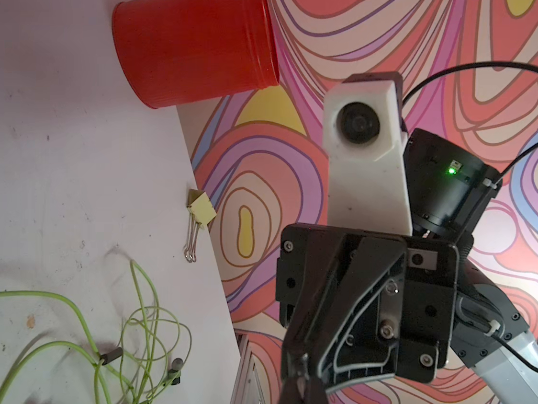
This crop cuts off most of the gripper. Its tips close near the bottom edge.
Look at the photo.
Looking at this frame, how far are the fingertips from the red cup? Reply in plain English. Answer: Straight-line range from the fingertips to the red cup: 330 mm.
